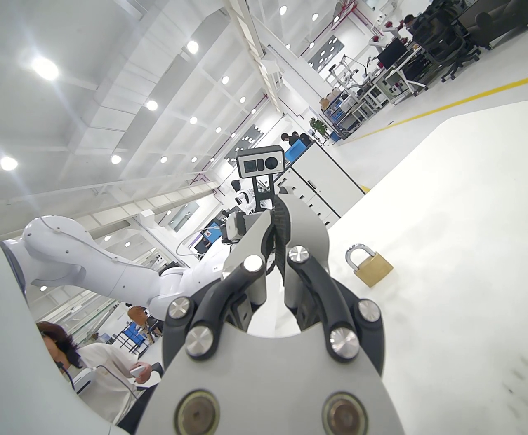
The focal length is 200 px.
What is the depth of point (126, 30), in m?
2.54
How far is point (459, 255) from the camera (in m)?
0.21
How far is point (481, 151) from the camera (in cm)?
29.6
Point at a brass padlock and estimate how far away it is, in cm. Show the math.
Pixel: (373, 269)
Edge pixels: (355, 274), (376, 252)
Size in pixels = sqrt((376 - 355)^2 + (274 - 252)^2) = 30 px
True size: about 4.5 cm
Depth = focal length * true size / size in pixels = 200 * 4.5 / 30 = 30.0 cm
